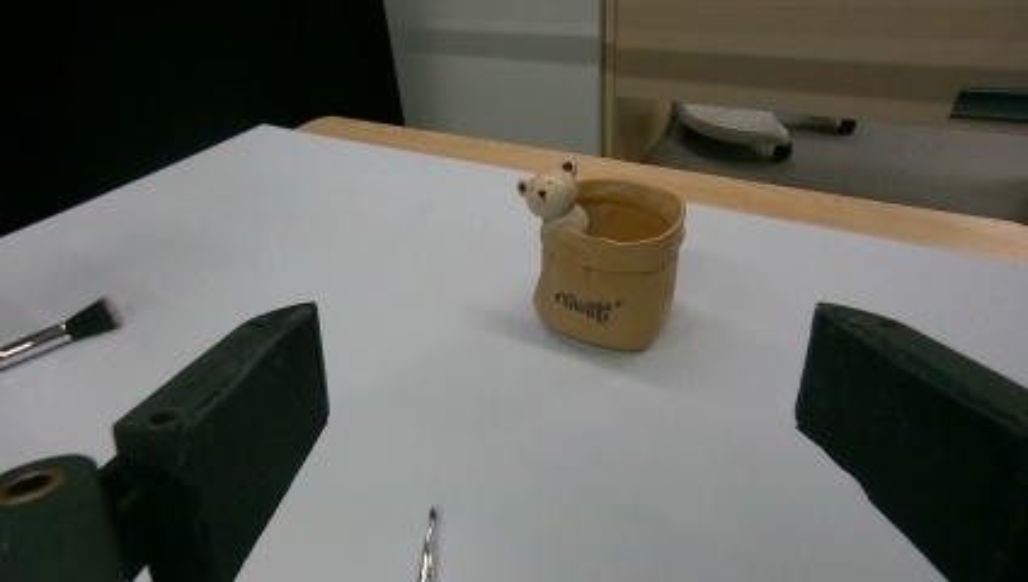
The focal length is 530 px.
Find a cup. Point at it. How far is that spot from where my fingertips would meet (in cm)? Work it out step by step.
Where the fingertips would meet: pixel (554, 321), depth ≈ 11.2 cm
Cup: pixel (607, 265), depth ≈ 26.8 cm
Forward = object depth - fingertip depth = 26.8 - 11.2 = 15.6 cm
Right of the fingertips ≈ 3.9 cm
Down from the fingertips ≈ -1.9 cm
Distance = sqrt(forward^2 + right^2 + down^2) = sqrt(15.6^2 + 3.9^2 + (-1.9)^2) = 16.2 cm
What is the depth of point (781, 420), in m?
0.258
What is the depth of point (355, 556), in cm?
22.4
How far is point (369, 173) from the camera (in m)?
0.538
